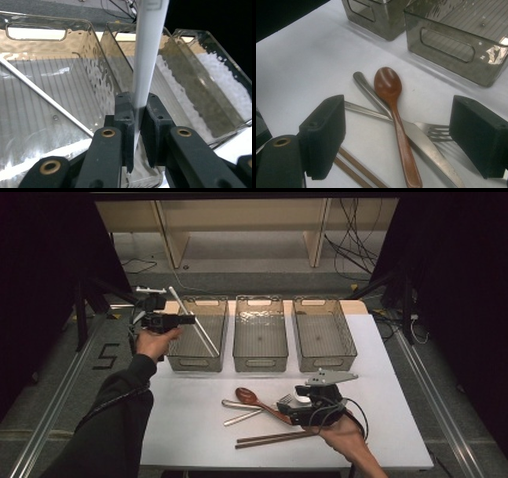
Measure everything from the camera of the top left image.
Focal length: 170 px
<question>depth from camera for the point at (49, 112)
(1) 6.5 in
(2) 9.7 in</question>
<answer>(2) 9.7 in</answer>
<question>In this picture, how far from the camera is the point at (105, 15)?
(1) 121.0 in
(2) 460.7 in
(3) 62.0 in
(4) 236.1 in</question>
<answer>(3) 62.0 in</answer>
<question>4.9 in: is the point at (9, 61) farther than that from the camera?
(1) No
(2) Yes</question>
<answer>(2) Yes</answer>
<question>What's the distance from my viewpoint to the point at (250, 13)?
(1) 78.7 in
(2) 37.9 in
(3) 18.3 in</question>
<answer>(2) 37.9 in</answer>
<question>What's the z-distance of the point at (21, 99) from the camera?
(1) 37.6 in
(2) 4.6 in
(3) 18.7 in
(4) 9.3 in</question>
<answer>(4) 9.3 in</answer>
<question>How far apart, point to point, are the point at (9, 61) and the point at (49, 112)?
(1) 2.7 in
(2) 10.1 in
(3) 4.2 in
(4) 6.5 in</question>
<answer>(3) 4.2 in</answer>
